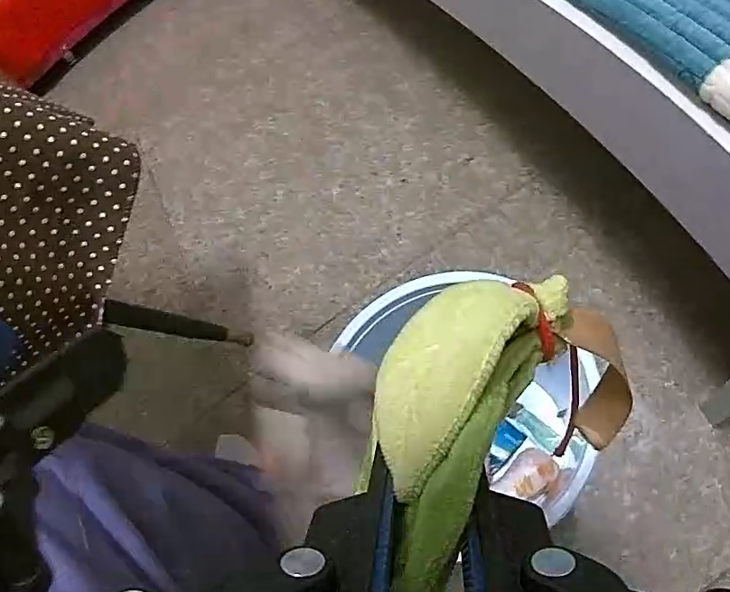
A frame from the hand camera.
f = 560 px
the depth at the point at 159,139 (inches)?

approx. 43.1in

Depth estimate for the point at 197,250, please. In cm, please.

approx. 94.0cm

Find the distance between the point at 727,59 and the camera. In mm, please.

approx. 284mm

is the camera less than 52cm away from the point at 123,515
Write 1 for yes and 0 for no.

1

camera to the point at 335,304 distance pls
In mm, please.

approx. 811mm

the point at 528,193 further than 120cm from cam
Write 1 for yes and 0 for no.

0

